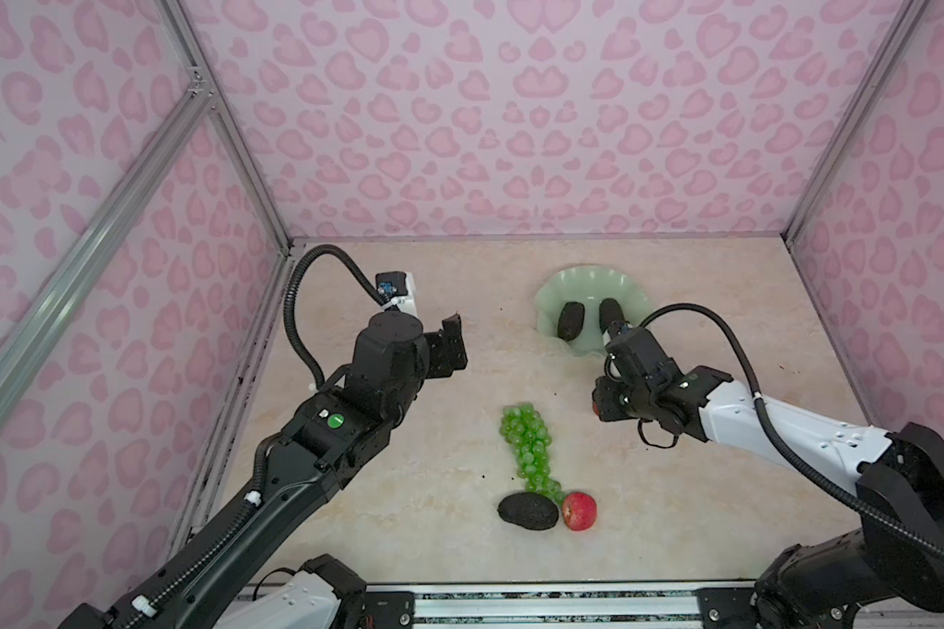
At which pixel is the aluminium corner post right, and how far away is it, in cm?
(895, 41), 89.1 cm
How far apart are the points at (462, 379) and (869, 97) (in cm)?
90.7
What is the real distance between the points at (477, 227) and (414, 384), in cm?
68.5
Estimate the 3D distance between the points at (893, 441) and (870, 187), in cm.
71.4
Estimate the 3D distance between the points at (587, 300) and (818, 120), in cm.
56.8
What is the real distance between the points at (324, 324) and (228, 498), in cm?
35.6
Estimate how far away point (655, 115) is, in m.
1.034
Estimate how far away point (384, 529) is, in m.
0.837
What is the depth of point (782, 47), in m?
0.934
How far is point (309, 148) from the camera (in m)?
1.084
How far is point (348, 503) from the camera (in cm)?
85.1
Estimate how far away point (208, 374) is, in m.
0.995
